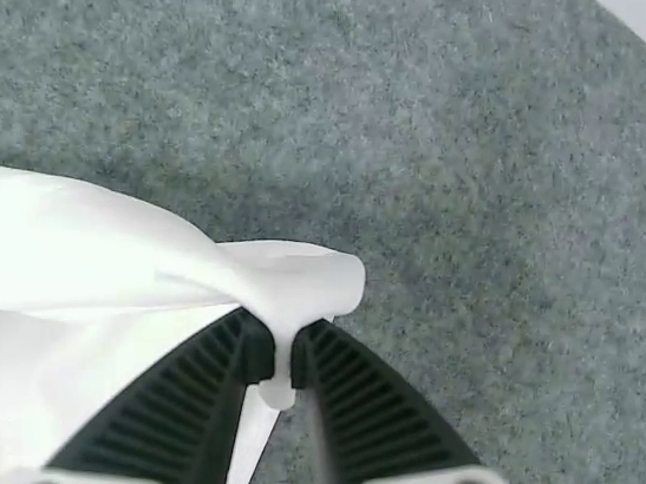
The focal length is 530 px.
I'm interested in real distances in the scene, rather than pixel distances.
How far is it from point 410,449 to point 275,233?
15.1cm

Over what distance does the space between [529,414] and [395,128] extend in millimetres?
156

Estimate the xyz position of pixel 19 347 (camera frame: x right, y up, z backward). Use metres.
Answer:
(-0.103, -0.036, -0.180)

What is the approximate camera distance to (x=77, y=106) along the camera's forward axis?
0.206 metres

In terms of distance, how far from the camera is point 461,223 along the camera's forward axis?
0.834 feet

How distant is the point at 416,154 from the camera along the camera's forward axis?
0.247m

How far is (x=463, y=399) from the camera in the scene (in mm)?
256

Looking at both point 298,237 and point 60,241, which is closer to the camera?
point 60,241

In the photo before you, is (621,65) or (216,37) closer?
(216,37)

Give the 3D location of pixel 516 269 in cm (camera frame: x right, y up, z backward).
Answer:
(9.5, -1.4, -26.4)

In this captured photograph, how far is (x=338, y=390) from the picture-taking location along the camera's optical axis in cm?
10.3

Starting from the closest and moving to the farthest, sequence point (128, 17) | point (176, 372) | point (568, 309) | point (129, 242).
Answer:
point (176, 372) < point (129, 242) < point (128, 17) < point (568, 309)

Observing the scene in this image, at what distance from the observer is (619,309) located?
0.282 metres

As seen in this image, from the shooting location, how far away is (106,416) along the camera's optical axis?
9.0cm

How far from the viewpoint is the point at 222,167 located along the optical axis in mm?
223

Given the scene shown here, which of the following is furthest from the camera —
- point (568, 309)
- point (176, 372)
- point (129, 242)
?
point (568, 309)

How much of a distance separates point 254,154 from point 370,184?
54mm

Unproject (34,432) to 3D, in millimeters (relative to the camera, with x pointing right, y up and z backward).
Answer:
(-98, -65, -183)

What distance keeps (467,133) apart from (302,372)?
0.567 ft

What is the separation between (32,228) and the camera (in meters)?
0.160

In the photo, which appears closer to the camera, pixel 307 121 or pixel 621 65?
pixel 307 121

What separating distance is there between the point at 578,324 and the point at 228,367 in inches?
8.79

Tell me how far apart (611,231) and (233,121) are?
0.659ft
